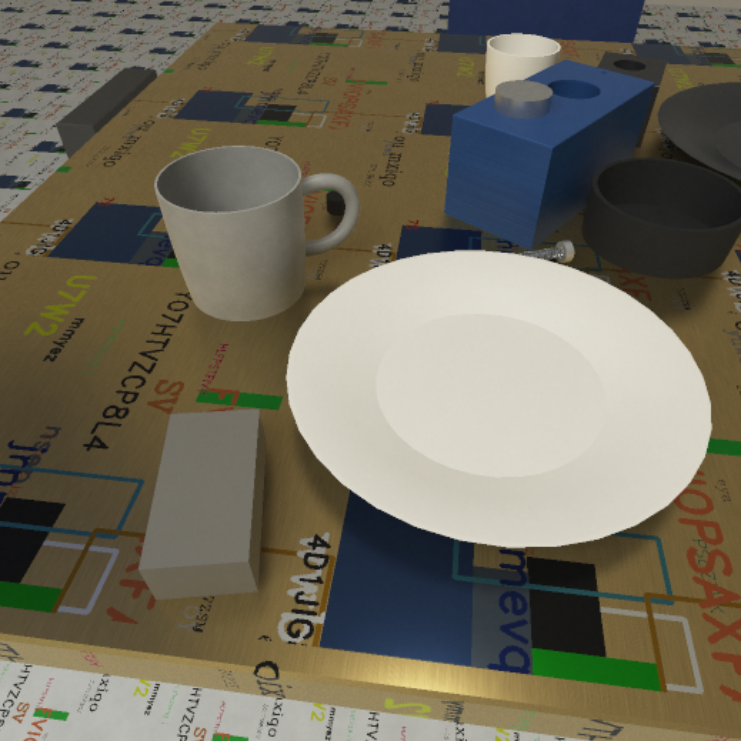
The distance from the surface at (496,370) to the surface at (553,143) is 16.4 cm.
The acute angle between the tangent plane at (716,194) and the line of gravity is 1°.
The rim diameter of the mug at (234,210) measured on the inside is 8.2 cm.
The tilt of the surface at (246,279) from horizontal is 87°.
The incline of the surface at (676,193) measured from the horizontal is 87°.
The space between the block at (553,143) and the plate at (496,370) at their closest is 4.1 cm.
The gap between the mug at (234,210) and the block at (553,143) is 9.4 cm.
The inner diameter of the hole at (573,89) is 4.0 cm.
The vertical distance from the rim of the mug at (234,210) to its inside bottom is 7.2 cm.
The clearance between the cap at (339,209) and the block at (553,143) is 7.5 cm.
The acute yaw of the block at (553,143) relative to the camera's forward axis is 42°.
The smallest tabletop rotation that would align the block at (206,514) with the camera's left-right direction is 86°.
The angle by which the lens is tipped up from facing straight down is 46°.
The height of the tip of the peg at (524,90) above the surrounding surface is 1.2 cm.
